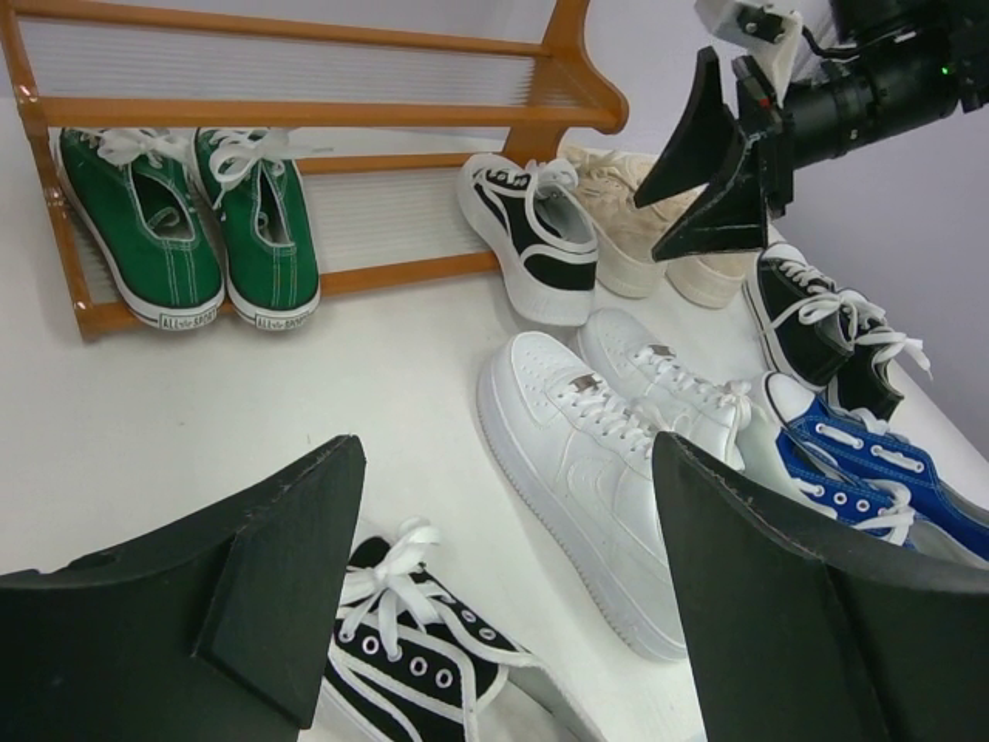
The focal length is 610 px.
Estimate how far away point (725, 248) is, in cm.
43.3
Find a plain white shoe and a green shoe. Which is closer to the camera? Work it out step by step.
Plain white shoe: pixel (640, 367), depth ≈ 50.8 cm
Green shoe: pixel (121, 176), depth ≈ 42.7 cm
Depths: 42.7 < 50.8
Closer: green shoe
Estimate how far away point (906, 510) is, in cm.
48.4
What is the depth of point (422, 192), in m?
0.675
